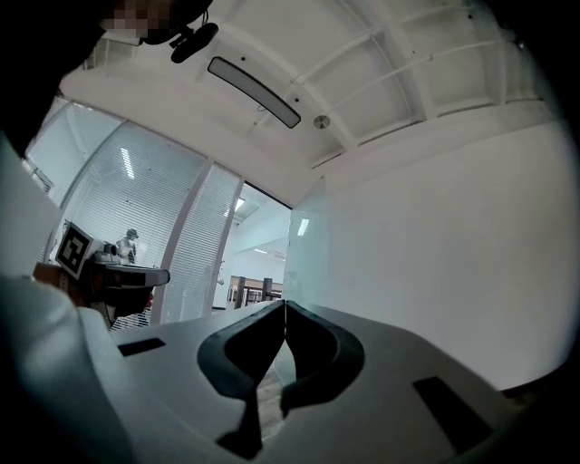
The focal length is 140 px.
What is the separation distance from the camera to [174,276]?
0.95 meters

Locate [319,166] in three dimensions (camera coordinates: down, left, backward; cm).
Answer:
(-143.0, -68.6, -274.8)

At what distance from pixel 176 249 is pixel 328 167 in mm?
2774

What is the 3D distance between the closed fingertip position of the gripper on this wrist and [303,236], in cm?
167.0

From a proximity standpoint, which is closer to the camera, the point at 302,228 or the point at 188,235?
the point at 188,235

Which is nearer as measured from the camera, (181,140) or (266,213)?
(181,140)

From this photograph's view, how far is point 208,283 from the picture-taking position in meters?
1.16

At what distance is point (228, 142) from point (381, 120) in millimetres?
2514

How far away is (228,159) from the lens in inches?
61.10

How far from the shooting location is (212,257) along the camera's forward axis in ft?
4.05

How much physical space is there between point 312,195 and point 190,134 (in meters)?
1.70

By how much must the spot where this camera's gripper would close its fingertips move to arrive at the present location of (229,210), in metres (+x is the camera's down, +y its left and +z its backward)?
(-0.297, 0.652, -1.364)

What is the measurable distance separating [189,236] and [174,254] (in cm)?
21.3

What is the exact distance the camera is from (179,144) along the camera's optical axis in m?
1.14

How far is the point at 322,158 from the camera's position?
2766 millimetres

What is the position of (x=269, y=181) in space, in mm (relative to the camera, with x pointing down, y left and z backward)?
(-758, 273, -1965)

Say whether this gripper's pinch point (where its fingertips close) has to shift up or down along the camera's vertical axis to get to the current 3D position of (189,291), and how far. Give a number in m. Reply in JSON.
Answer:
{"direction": "down", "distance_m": 0.478}

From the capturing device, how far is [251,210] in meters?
4.71

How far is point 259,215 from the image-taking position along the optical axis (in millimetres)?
4238

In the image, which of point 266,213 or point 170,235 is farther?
point 266,213

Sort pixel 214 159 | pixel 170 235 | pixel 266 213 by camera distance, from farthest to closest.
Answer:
pixel 266 213 > pixel 214 159 > pixel 170 235

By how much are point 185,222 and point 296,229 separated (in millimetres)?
1390

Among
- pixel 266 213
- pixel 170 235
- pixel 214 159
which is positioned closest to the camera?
pixel 170 235

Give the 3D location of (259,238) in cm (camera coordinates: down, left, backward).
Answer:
(18.7, 79.5, -379.7)

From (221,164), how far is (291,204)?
1.19m

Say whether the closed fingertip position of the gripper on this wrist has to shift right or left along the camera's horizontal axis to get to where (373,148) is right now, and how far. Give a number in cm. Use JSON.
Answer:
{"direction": "right", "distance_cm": 145.5}

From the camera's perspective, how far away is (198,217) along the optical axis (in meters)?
1.22
